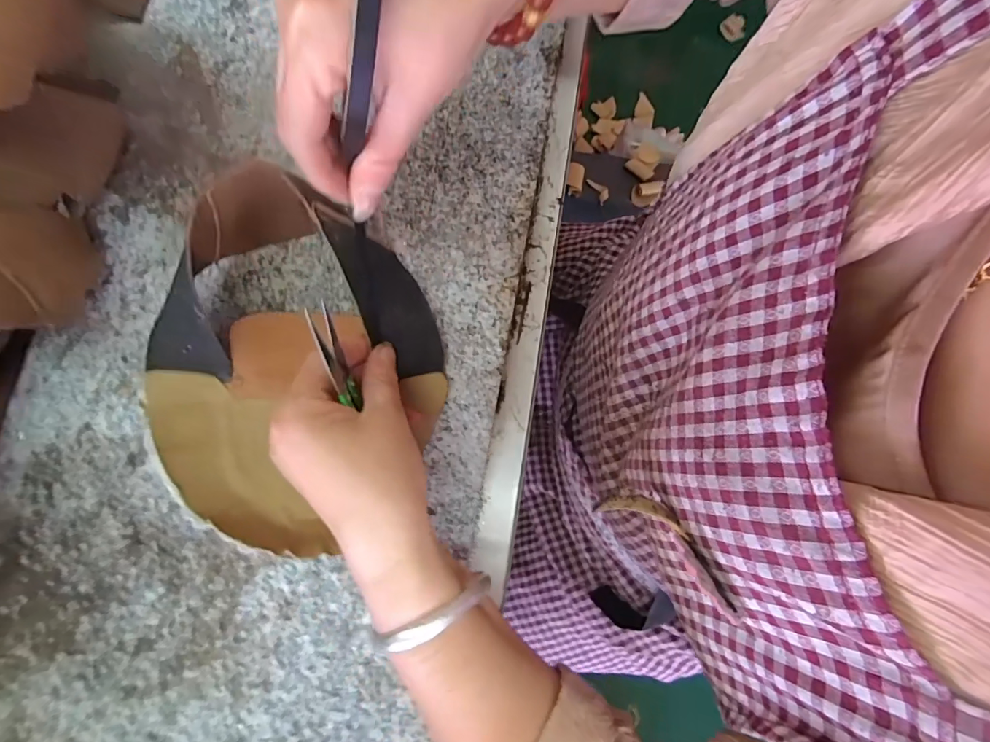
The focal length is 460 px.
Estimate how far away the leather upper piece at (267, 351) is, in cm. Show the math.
Edges: (187, 230), (433, 433)
True span ≈ 18.3 cm
Span in the image = √((433 − 187)² + (433 − 230)²) = 319 px
Depth = focal length × true span ÷ span in the image = 460 × 18.3 ÷ 319 = 26.4 cm
